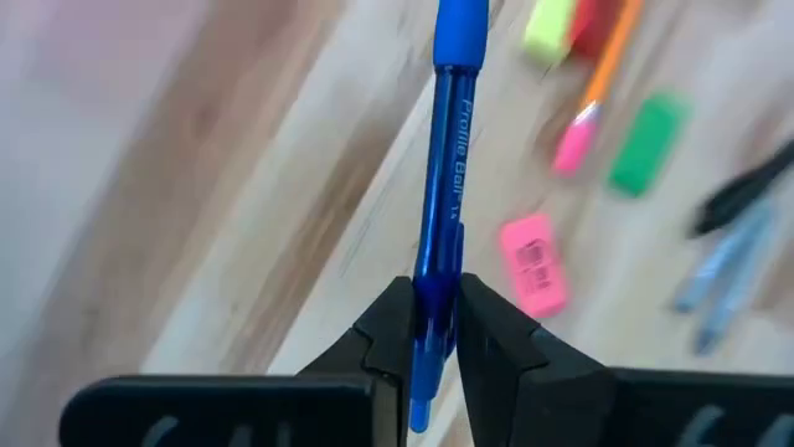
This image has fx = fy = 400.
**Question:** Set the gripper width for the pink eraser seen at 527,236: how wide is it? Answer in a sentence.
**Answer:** My estimate is 2.4 cm.

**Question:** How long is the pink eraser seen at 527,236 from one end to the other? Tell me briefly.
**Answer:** close to 4.8 cm

